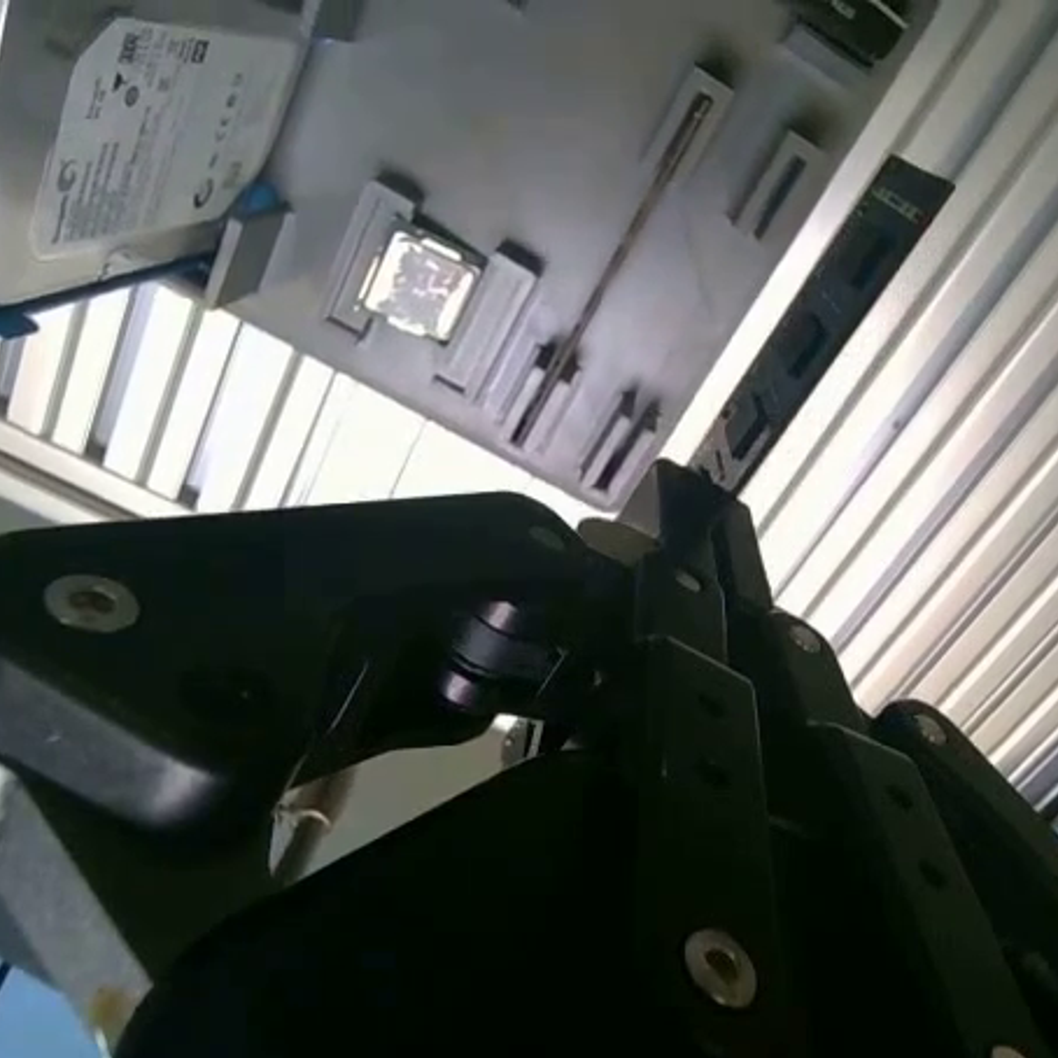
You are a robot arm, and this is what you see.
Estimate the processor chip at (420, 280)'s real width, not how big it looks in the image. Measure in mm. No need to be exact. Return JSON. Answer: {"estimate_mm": 34}
